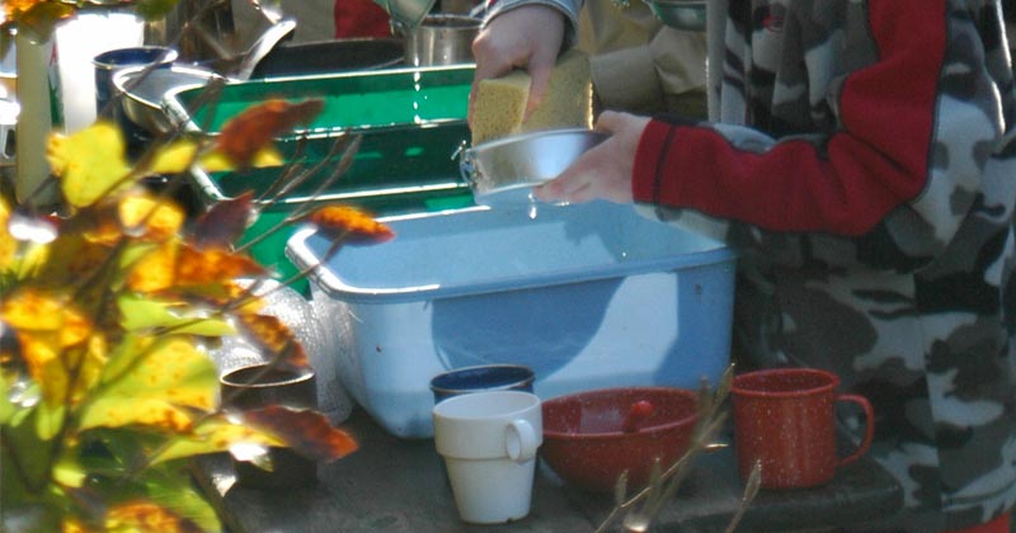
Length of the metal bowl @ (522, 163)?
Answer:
0.4ft
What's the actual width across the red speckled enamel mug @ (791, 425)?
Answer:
0.3ft
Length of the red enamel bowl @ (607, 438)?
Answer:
0.4ft
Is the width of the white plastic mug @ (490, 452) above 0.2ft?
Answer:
Yes
